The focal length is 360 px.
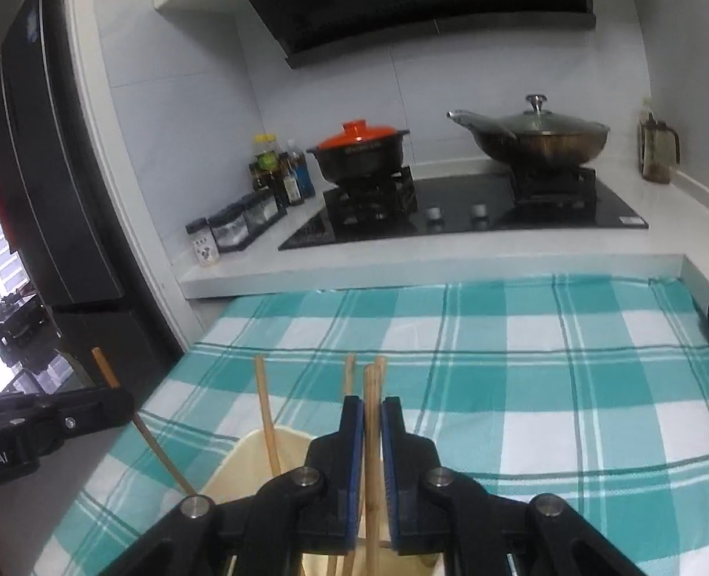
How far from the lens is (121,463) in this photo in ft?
1.232

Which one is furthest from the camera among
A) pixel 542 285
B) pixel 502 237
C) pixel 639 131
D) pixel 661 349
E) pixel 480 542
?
pixel 639 131

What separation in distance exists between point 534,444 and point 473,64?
957 millimetres

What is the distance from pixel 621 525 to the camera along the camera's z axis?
0.180 meters

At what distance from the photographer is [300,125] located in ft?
3.496

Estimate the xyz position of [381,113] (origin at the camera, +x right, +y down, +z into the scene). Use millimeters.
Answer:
(75, -527, 981)

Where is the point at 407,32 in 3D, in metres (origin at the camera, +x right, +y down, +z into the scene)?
(0.131, -0.690, 0.766)

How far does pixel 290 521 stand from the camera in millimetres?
63

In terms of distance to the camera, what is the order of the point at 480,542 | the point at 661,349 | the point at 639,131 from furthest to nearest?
the point at 639,131 → the point at 661,349 → the point at 480,542

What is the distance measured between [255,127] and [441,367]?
99.0cm

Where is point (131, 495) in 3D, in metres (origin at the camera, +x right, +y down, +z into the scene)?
(-0.287, 0.253, 0.326)

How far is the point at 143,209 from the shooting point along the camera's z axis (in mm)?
666

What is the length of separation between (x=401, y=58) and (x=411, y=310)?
0.779 metres

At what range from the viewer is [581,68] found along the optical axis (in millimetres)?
702

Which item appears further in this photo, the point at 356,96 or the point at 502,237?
the point at 356,96

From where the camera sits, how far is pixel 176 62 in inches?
28.17

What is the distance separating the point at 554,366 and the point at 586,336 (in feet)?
0.244

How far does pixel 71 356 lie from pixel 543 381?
197.6cm

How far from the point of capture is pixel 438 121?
942mm

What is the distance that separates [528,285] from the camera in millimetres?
501

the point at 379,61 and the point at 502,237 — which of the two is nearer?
the point at 502,237

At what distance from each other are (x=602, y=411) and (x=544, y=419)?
6.7cm

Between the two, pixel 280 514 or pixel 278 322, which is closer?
pixel 280 514
